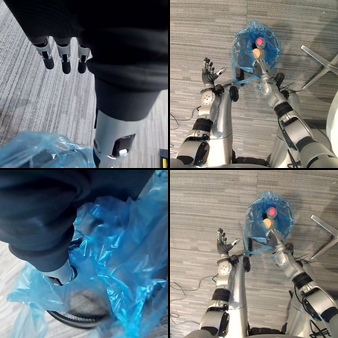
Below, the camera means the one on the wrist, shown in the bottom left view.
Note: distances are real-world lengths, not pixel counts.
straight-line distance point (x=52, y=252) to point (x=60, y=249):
12 millimetres
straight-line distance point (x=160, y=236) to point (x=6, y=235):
161 millimetres
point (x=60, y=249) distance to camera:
99 millimetres
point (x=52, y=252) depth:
106 millimetres
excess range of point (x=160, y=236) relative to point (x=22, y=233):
26 millimetres
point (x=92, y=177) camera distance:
112 millimetres
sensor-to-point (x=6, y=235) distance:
100 millimetres
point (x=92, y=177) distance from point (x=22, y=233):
90 millimetres
